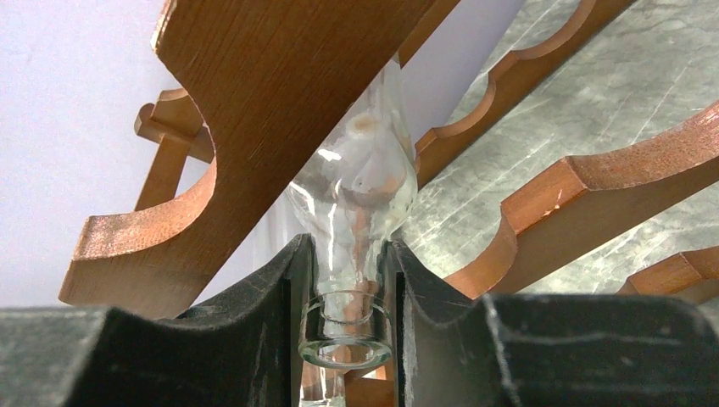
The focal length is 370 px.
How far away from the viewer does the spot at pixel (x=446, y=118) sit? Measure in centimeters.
Looks like 43.7 cm.
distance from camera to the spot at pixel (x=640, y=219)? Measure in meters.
Roughly 0.122 m from the viewpoint.
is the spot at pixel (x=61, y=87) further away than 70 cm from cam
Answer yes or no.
No
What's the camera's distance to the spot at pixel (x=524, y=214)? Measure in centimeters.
That's 11.9 cm.
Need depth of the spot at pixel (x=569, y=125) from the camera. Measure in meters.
Approximately 0.289 m.
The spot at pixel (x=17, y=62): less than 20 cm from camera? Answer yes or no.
No
